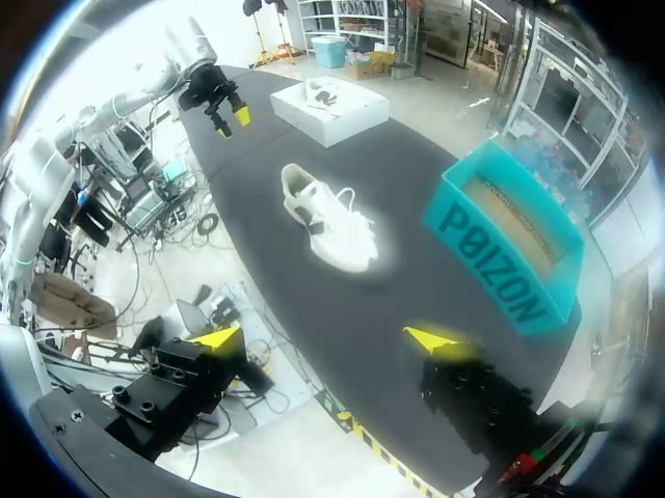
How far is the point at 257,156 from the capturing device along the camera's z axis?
0.671m

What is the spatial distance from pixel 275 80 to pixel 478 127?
2338mm

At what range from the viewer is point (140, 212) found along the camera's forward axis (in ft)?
4.687

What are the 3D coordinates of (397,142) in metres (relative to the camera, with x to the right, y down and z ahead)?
(0.236, -0.359, 0.631)

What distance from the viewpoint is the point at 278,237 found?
522 mm

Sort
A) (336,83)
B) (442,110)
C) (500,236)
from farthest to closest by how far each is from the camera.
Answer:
(442,110) → (336,83) → (500,236)

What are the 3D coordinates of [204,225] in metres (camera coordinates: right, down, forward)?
(-0.964, -0.206, 1.548)

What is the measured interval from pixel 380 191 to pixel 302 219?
22.3 centimetres

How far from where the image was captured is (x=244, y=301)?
1.136 m

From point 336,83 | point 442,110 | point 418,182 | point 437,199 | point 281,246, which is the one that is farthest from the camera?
point 442,110

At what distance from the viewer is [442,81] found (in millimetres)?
2437

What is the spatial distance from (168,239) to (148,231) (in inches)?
14.59

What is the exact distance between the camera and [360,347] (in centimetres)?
39.8

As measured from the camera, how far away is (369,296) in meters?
0.439

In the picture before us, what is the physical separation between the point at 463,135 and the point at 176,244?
9.860 feet

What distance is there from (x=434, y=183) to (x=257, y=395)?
1192 mm

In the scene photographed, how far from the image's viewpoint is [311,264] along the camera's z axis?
0.484m

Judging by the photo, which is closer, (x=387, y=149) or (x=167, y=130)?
(x=387, y=149)

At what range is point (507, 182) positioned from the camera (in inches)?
17.25

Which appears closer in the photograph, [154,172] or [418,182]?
[418,182]

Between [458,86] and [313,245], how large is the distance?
401.1cm

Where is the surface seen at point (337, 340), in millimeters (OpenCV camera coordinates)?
(23, 177, 408)

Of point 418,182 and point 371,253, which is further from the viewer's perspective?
point 418,182
